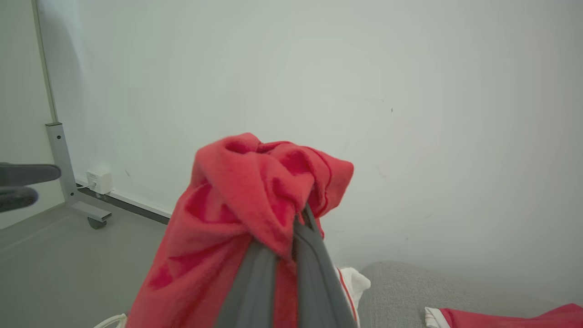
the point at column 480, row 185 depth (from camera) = 52.8 cm
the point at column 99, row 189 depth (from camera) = 89.8 cm
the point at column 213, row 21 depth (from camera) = 58.3 cm
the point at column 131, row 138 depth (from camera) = 81.2 cm
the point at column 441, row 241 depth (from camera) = 60.7 cm
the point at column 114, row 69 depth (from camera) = 72.7 cm
